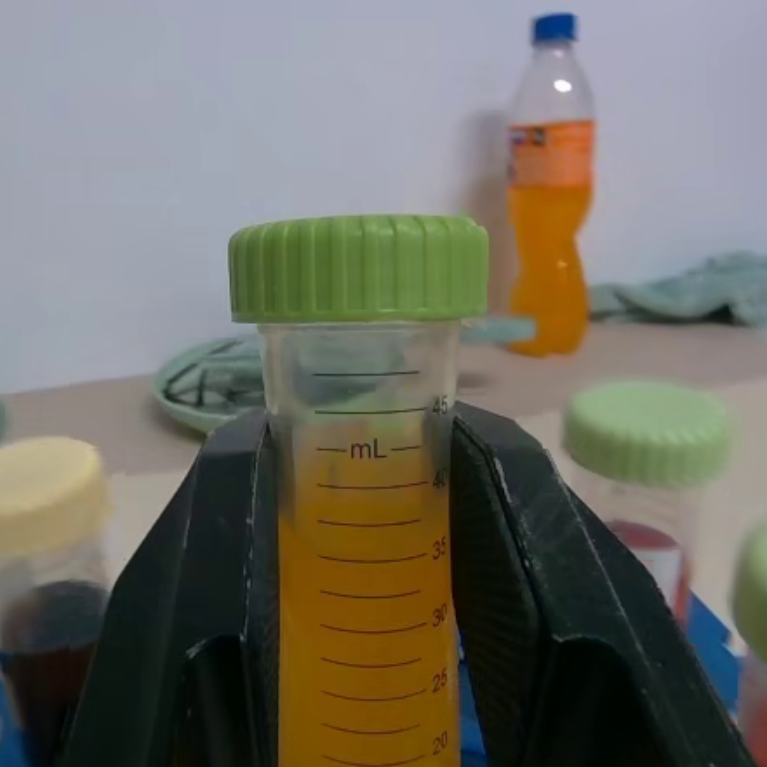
<question>If a horizontal line swept up the image from its bottom edge, which would it touch first, the green cap at column 374, row 268 or the bottle at column 553, row 108?</question>
<answer>the green cap</answer>
<question>If a tape measure were stretched from the green cap at column 374, row 268 to the bottle at column 553, row 108, which way would it unroll in the image, left or right?</question>
<answer>right</answer>
<question>To reach the bottle at column 553, row 108 starting at the green cap at column 374, row 268, which would be the wrong way to move in the image, right or left?</question>
<answer>left</answer>
<question>If a ripple spread out evenly in all directions from the camera, which object would it pass second, the bottle at column 553, row 108 or the green cap at column 374, row 268?</question>
<answer>the bottle</answer>
